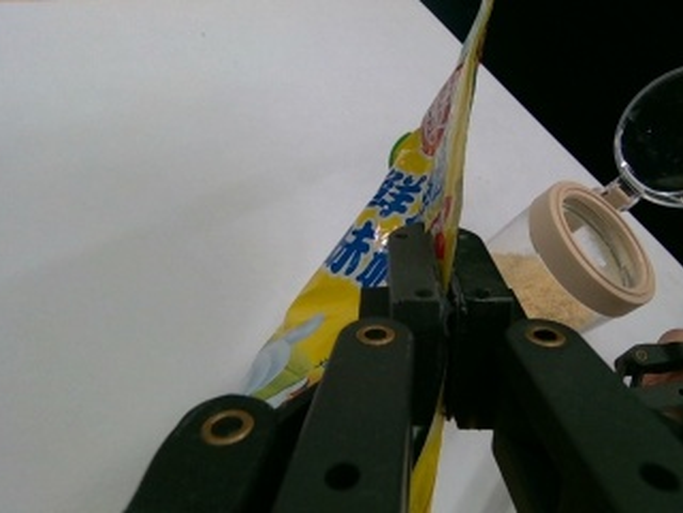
Operator: Depth check: is the spot at pixel [427, 311] in front of the spot at pixel [276, 71] from the camera's point of view? Answer yes or no.
Robot: Yes.
Operator: how far away is the spot at pixel [430, 92] from the camera in this shot
Give it in centimetres. A rough figure will do.
Robot: Approximately 43 centimetres.
Operator: Estimate the distance from the camera to the spot at pixel [652, 319]. Give it in centimetres. A rough figure will do.
Robot: Approximately 40 centimetres.
Operator: What's the distance from my viewpoint to the spot at pixel [20, 26]? Give it in centimetres. A rough figure will do.
Robot: Approximately 26 centimetres.
Operator: How far back from the lens is the spot at pixel [137, 351]? Give it in centimetres. A rough figure will do.
Robot: Approximately 20 centimetres.
